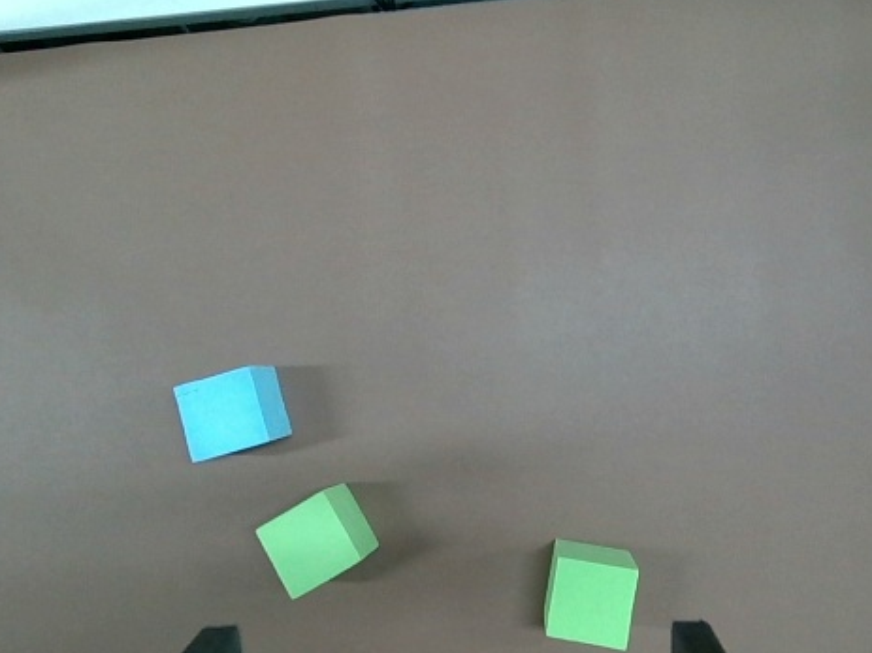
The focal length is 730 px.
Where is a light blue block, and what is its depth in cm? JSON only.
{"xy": [232, 413], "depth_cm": 53.4}
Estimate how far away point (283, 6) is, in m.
0.60
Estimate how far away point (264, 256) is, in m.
0.60
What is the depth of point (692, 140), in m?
0.59
